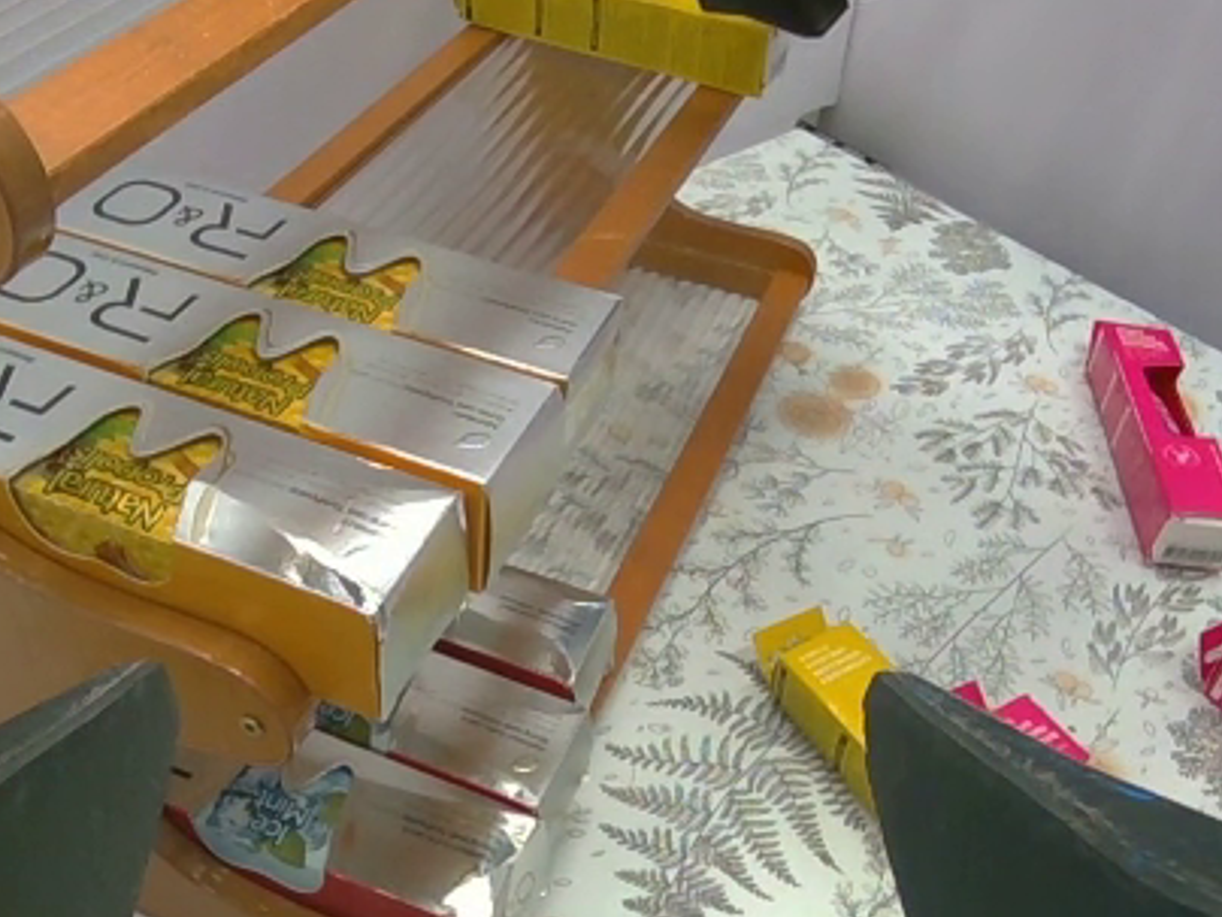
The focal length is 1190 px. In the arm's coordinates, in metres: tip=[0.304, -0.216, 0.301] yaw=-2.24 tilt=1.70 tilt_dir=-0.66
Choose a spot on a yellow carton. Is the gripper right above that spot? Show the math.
Yellow carton: pixel (830, 676)
Spot straight below the gripper: below the picture
Gap right in the picture ≈ 0.131 m
Gap up in the picture ≈ 0.213 m
Picture right, in the arm's axes = (cos(yaw), sin(yaw)) = (cos(-2.24), sin(-2.24)) = (-0.620, -0.784)
Picture up, in the arm's axes = (-sin(yaw), cos(yaw)) = (0.784, -0.620)
Move = gap right · picture right + gap up · picture up = 0.131 · (-0.620, -0.784) + 0.213 · (0.784, -0.620) = (0.086, -0.235) m
Target = tip + move = (0.304, -0.216) + (0.086, -0.235) = (0.390, -0.451) m
Distance to move = √(0.086² + (-0.235)²) = 0.250 m
Lined up (within 0.02 m)? 0.250 ≥ 0.02, so no
